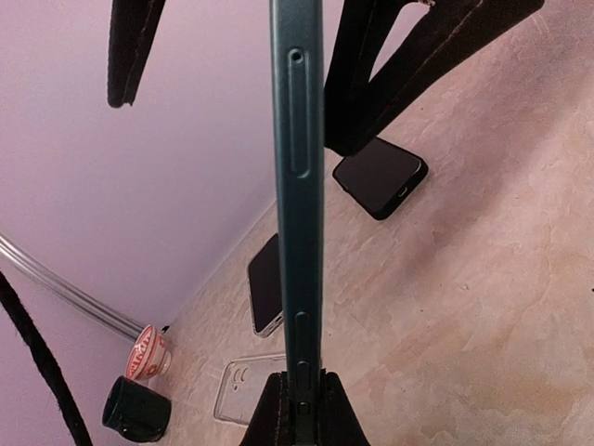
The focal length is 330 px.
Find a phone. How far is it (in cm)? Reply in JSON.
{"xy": [384, 172], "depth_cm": 33.1}
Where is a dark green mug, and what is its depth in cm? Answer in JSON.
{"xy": [136, 413], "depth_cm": 37.4}
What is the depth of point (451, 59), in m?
0.070
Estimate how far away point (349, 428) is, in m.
0.063
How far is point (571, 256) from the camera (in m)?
0.142
